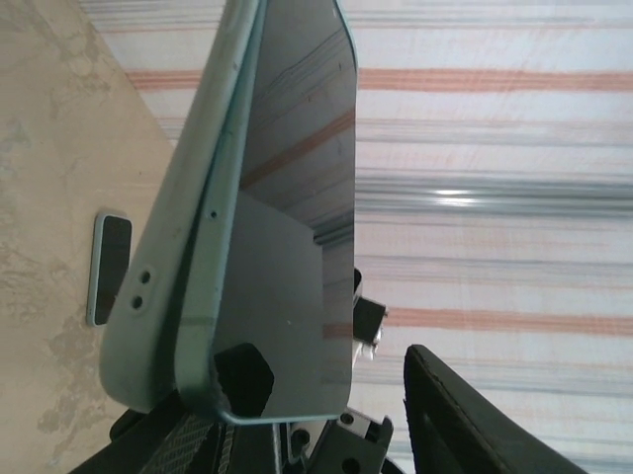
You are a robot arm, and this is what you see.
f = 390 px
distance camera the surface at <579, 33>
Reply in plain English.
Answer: The camera sees the surface at <579, 33> at a depth of 46.1 centimeters.
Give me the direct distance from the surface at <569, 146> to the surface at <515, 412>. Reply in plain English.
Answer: distance from the surface at <569, 146> to the surface at <515, 412> is roughly 46.8 centimeters
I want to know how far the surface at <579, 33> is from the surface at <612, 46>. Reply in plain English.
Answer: Taking depth into account, the surface at <579, 33> and the surface at <612, 46> are 5.6 centimeters apart.
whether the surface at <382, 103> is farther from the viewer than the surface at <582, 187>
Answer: Nope.
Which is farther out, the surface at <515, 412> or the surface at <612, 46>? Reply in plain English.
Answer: Between the surface at <515, 412> and the surface at <612, 46>, the greater distance from the camera belongs to the surface at <515, 412>.
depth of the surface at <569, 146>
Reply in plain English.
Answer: The camera is separated from the surface at <569, 146> by 65.7 centimeters.
